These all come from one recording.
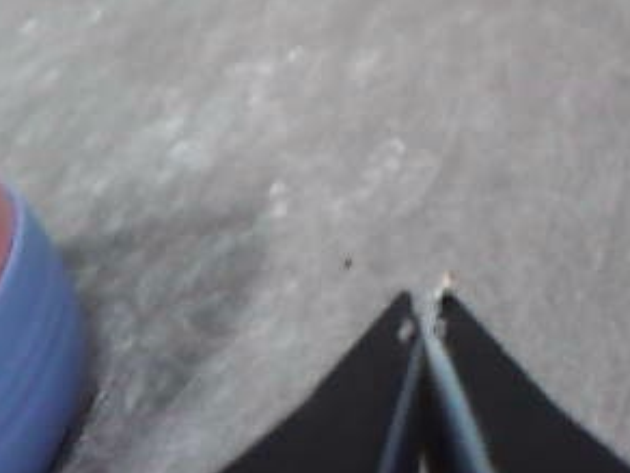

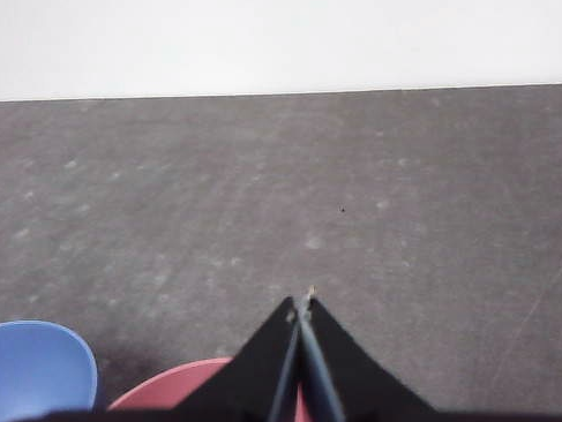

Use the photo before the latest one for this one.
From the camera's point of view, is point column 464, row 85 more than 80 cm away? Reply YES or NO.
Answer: NO
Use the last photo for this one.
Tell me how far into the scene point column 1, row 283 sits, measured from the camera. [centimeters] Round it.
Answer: about 51 cm
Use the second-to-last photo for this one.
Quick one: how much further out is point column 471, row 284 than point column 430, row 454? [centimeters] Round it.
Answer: about 19 cm
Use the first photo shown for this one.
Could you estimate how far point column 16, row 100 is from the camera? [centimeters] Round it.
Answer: about 63 cm
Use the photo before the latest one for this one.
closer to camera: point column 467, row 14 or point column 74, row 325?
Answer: point column 74, row 325
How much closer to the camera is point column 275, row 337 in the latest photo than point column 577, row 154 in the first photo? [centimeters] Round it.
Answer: 21 cm
